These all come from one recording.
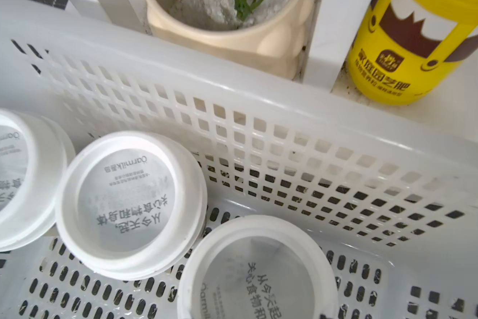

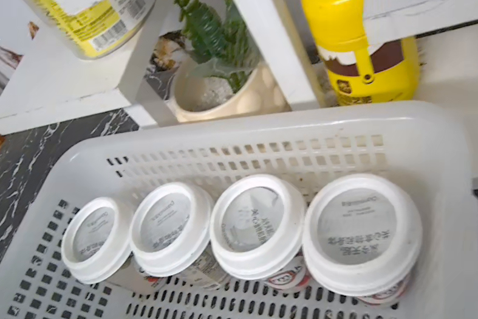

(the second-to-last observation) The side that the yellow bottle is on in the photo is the right.
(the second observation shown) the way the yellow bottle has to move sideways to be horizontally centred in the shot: left.
